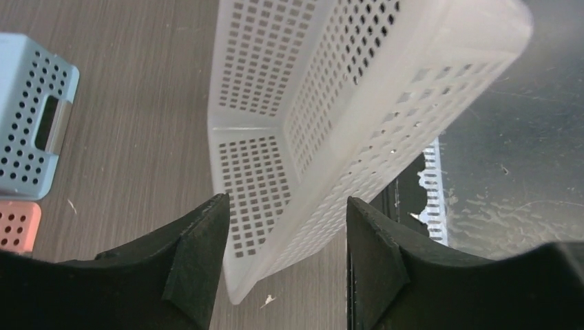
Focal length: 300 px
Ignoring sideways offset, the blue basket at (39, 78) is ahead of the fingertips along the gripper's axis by 26 centimeters.
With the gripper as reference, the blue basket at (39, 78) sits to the left.
